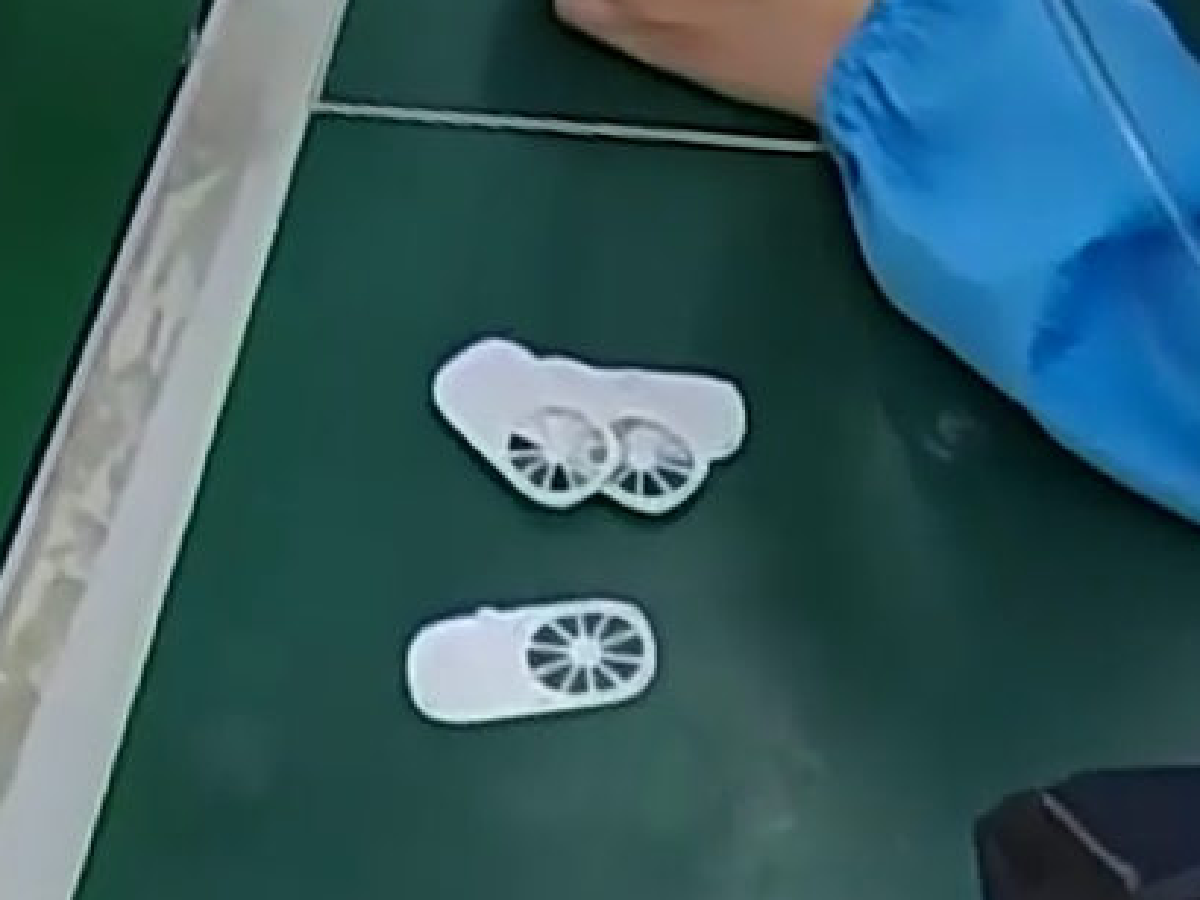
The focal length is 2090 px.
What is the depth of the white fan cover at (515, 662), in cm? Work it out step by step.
Edges: (403, 671), (658, 649)
Actual span ≈ 6.1 cm
Apparent span = √((658 - 403)² + (671 - 649)²) = 256 px
Distance = focal length × actual span / apparent span = 2090 × 6.1 / 256 = 49.8 cm
